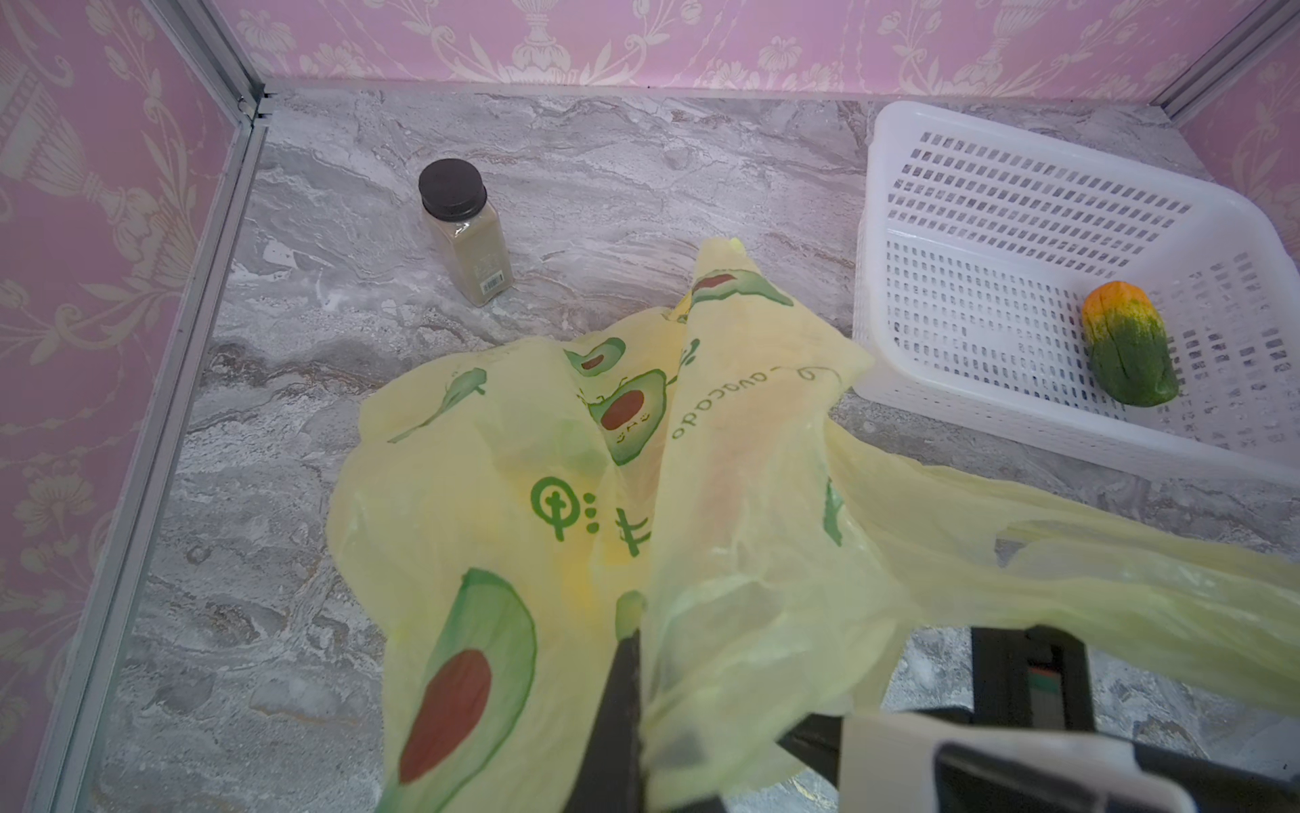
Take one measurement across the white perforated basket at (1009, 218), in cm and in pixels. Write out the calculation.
Real span ≈ 25.0 cm
Edge pixels: (1047, 448), (1127, 160)
Span in pixels = sqrt((1127 - 1047)^2 + (448 - 160)^2) = 299 px
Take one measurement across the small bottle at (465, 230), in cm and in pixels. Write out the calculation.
Real span ≈ 4.4 cm
Edge pixels: (440, 241), (497, 217)
Span in pixels = sqrt((497 - 440)^2 + (241 - 217)^2) = 62 px
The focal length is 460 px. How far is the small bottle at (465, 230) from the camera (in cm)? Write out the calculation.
Depth = focal length * real span / span in pixels = 460 * 4.4 / 62 = 32.6 cm
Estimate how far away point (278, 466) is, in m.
0.334
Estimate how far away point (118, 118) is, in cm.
37.5
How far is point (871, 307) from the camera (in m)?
0.316
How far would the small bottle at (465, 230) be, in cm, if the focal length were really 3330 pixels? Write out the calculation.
Depth = focal length * real span / span in pixels = 3330 * 4.4 / 62 = 236.3 cm
